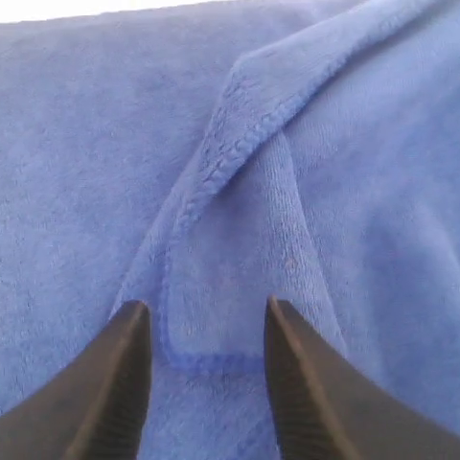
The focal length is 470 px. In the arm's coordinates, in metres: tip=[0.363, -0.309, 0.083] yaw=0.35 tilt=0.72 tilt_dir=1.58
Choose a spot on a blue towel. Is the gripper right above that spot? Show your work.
Blue towel: at (266, 115)
Spot straight below the gripper: (169, 341)
Gap right in the image: about 0.030 m
Gap up in the image: about 0.080 m
Image right, in the arm's axes = (cos(yaw), sin(yaw)) = (cos(0.35), sin(0.35)) = (0.939, 0.343)
Image up, in the arm's axes = (-sin(yaw), cos(yaw)) = (-0.343, 0.939)
Move = gap right * image right + gap up * image up = 0.030 * (0.939, 0.343) + 0.080 * (-0.343, 0.939) = (0.001, 0.085) m
Target = tip + move = (0.363, -0.309) + (0.001, 0.085) = (0.364, -0.224) m
Distance to move = sqrt(0.001^2 + 0.085^2) = 0.085 m
Lined up (within 0.02 m)? 0.085 >= 0.02, so no
